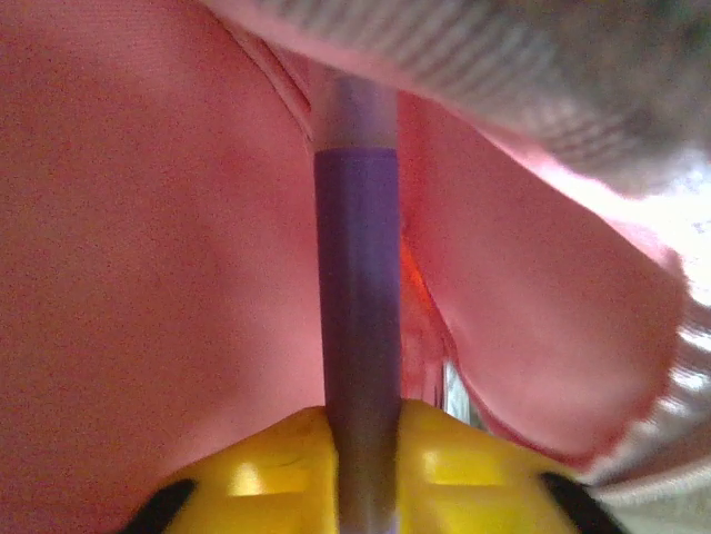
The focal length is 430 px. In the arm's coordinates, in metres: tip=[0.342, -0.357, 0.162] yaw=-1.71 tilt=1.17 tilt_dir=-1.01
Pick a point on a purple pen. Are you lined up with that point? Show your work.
Purple pen: at (356, 279)
Spot straight below the gripper: (367, 426)
Offset right in the picture ≈ -0.016 m
Offset up in the picture ≈ 0.029 m
Picture right, in the arm's axes = (cos(yaw), sin(yaw)) = (cos(-1.71), sin(-1.71)) = (-0.139, -0.990)
Picture up, in the arm's axes = (-sin(yaw), cos(yaw)) = (0.990, -0.139)
Move = offset right * picture right + offset up * picture up = -0.016 * (-0.139, -0.990) + 0.029 * (0.990, -0.139) = (0.031, 0.012) m
New position = tip + move = (0.342, -0.357) + (0.031, 0.012) = (0.373, -0.345) m
Length of the move = sqrt(0.031^2 + 0.012^2) = 0.033 m
Lined up (within 0.02 m)? 0.033 >= 0.02, so no
